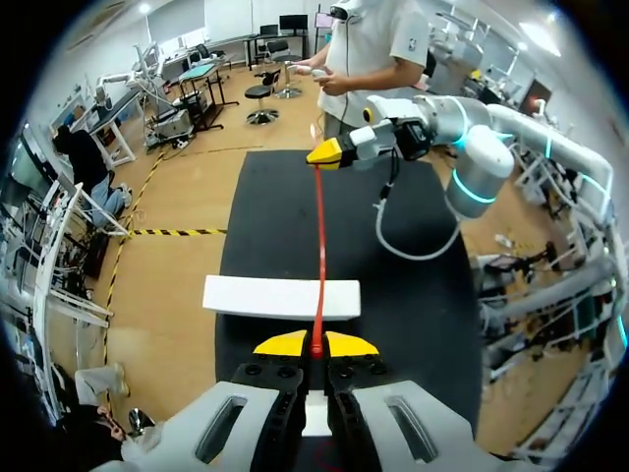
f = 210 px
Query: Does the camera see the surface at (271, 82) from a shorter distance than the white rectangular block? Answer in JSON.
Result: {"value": false}
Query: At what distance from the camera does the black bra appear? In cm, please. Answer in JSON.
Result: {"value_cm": null}
